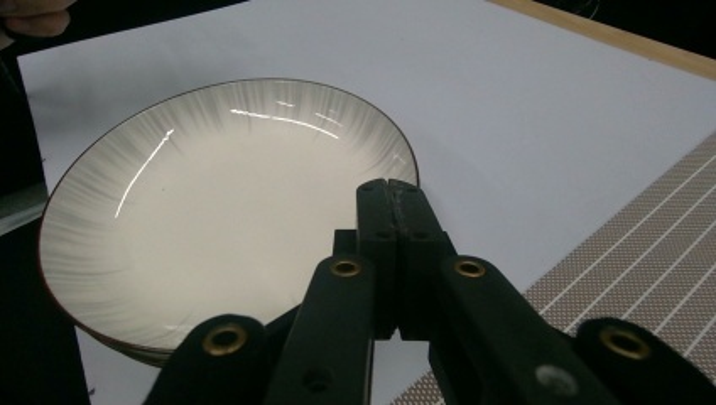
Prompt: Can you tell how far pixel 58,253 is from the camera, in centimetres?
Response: 17.0 cm.

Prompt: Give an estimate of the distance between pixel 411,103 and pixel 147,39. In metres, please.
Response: That's roughly 0.298 m.

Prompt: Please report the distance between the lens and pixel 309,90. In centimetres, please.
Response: About 23.8 cm.

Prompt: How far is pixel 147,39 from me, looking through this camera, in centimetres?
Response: Around 39.2 cm.

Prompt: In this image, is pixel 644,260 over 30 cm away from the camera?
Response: Nope

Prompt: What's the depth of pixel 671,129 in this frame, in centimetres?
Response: It's about 27.5 cm away.

